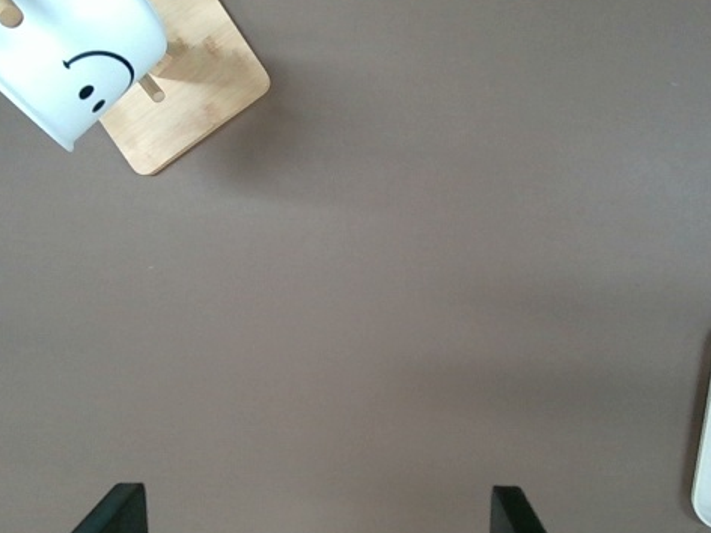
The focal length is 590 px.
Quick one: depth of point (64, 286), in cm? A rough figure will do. About 60 cm.
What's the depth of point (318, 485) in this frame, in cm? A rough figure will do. About 60 cm.
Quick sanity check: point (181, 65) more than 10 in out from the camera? Yes.
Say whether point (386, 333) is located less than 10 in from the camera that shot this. No.
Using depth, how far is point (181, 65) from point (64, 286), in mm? About 253 mm.
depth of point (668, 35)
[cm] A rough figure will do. About 55 cm.
